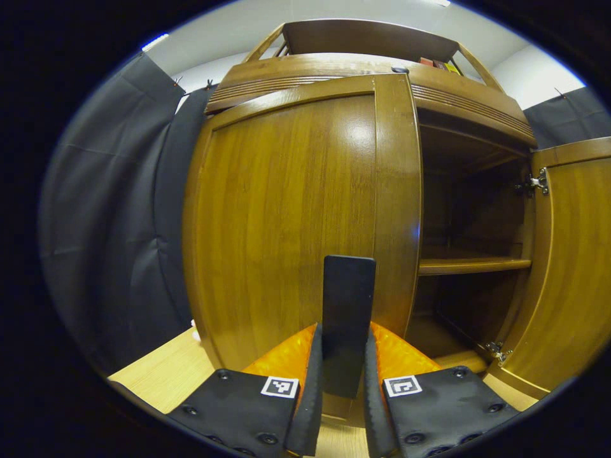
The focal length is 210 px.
> depth of the spot at (312,152)
Measure in millimetres. Digits only.
162
> Which one is closer up, the spot at (345,319) or the spot at (368,174)?
spot at (345,319)
> What's the camera's distance to the spot at (402,151)? Measure in millimetres. Digits only.
128
> Using depth, how far is the spot at (402,151) from the spot at (291,99)? Measure in millimetres. Digits only.
128
> How far is the spot at (200,249) from me, looking through this camera? Measure in millimetres. Digits only.
223
> how far away is the spot at (291,99) from the camera in this shot
Measure in millimetres. Digits only.
168
> Distance of the spot at (190,221) from camera < 290 millimeters? Return a boolean.
true
> Now find how far the spot at (368,174) is from the spot at (200,249). Measure in millimetres. Digits only.
205
